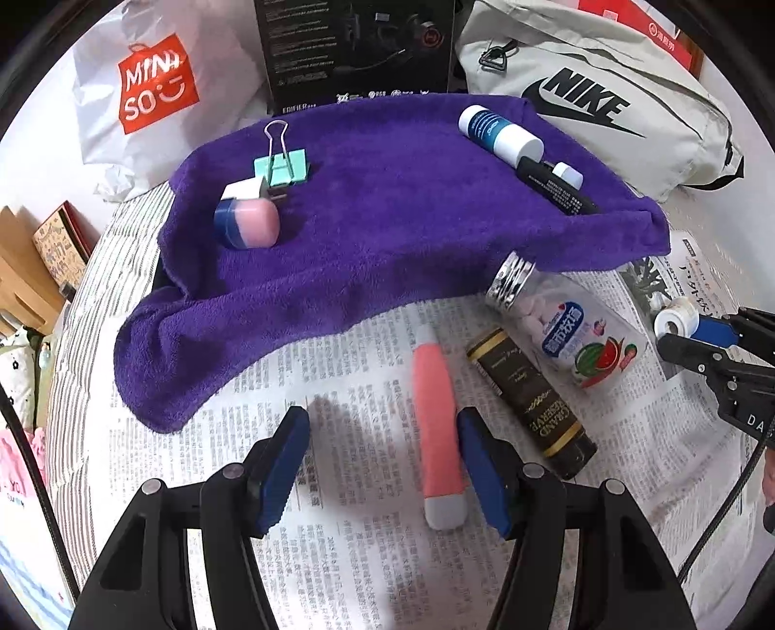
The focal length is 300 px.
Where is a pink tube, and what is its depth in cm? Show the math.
Position in the image: (438, 426)
Opposite edges: (419, 429), (456, 425)
Apparent size = √((456 - 419)² + (429 - 425)²) = 37 px
Real size ≈ 1.5 cm
Depth = focal length · real size / apparent size = 300 · 1.5 / 37 = 12.2 cm
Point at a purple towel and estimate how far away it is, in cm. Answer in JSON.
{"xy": [387, 228], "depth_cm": 16.9}
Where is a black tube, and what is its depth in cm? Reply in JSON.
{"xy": [556, 186], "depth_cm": 17.3}
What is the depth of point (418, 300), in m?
0.14
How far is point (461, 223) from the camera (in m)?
0.17
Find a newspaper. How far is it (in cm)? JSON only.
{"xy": [339, 484], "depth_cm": 11.2}
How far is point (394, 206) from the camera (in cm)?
17.9
